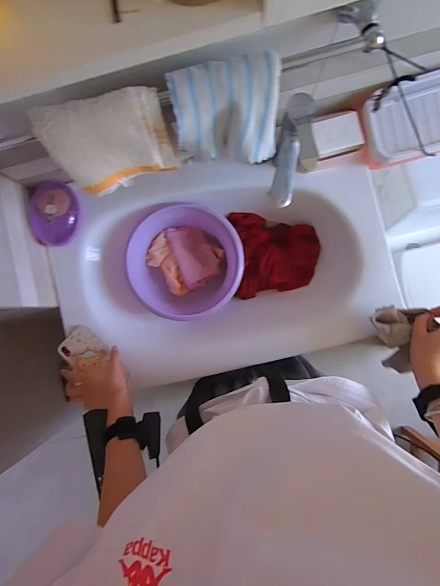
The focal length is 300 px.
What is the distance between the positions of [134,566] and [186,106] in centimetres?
45.9

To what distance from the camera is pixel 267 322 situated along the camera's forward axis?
72.4 centimetres

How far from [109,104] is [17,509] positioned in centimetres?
199.1

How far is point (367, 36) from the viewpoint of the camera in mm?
365

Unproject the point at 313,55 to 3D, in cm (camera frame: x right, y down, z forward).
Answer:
(11.9, -30.4, 37.9)

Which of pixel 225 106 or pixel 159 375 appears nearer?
pixel 225 106

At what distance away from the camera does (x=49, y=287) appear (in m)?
0.61

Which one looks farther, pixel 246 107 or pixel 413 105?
pixel 413 105

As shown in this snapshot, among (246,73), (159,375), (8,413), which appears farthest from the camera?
(8,413)

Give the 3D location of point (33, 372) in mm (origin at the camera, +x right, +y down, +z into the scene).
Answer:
(-563, 240, 896)

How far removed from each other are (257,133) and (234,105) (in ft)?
0.18

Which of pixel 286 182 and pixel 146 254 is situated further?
pixel 146 254

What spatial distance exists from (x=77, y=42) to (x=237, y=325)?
59.0 centimetres

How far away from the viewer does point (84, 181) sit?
0.45 m

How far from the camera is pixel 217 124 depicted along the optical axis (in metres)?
0.41

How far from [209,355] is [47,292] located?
38.1 cm

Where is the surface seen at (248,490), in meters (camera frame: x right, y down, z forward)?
(0.024, 0.171, 0.257)

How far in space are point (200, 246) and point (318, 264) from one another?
0.28 m

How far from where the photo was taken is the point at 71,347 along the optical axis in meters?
0.61

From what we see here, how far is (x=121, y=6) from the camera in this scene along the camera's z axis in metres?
0.23

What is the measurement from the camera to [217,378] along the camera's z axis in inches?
26.06

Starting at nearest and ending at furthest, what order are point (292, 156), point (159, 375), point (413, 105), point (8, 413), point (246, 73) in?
point (246, 73) → point (292, 156) → point (413, 105) → point (159, 375) → point (8, 413)

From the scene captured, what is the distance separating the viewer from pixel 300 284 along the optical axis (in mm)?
700
